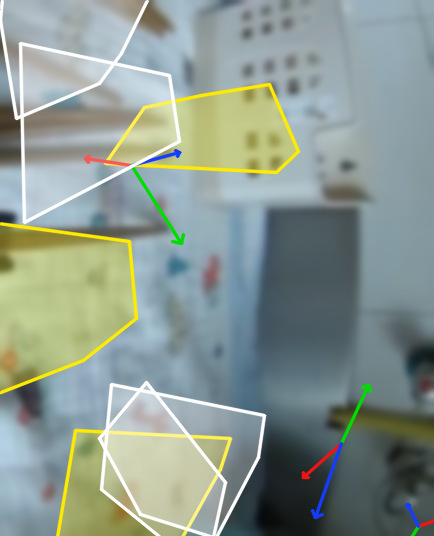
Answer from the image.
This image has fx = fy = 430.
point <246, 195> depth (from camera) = 0.34m
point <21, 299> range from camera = 0.20m
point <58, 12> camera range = 0.21m
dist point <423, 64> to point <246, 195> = 0.29m
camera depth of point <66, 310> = 0.23m
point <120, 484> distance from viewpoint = 0.28m
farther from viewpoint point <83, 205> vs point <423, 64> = Point <423, 64>
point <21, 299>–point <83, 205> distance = 0.07m
